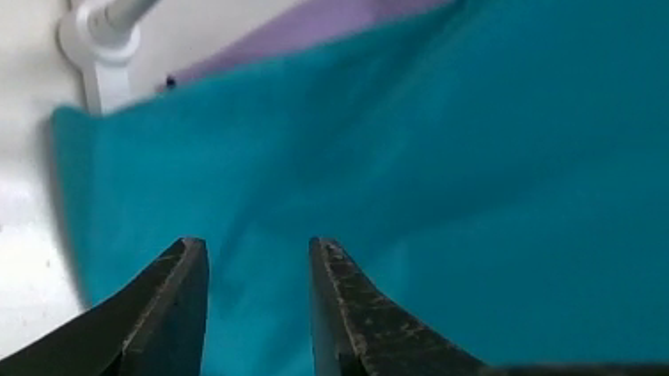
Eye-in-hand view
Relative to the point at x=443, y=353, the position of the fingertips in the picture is higher.
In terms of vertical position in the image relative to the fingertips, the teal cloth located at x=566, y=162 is further up.
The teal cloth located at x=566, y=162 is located 13.7 inches from the end effector's fingertips.
